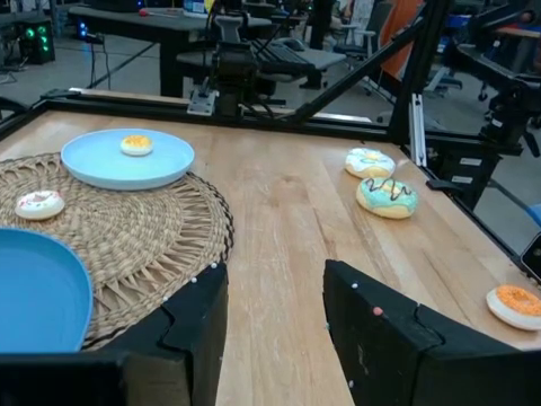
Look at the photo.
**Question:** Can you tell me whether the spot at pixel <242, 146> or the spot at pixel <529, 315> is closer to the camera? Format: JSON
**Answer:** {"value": "spot at pixel <529, 315>"}

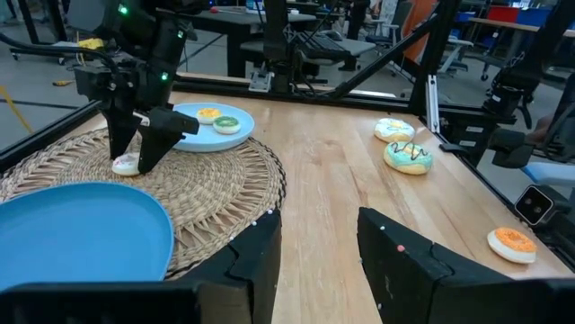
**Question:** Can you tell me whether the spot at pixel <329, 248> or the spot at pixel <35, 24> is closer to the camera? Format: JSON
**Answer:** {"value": "spot at pixel <329, 248>"}

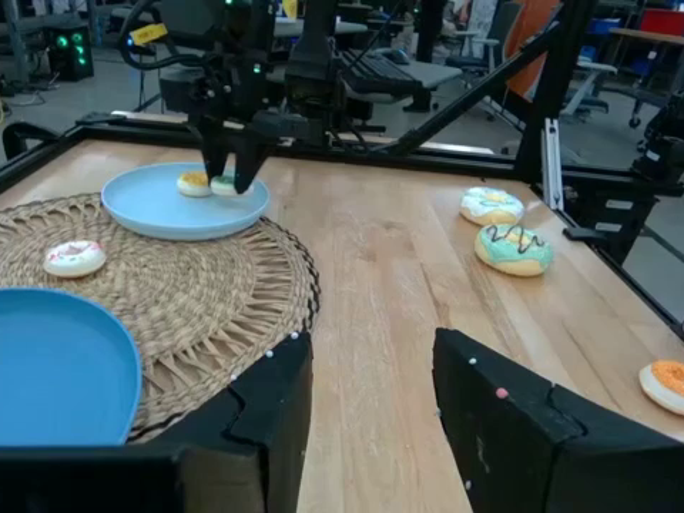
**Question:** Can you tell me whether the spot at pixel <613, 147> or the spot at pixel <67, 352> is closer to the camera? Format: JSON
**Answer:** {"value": "spot at pixel <67, 352>"}

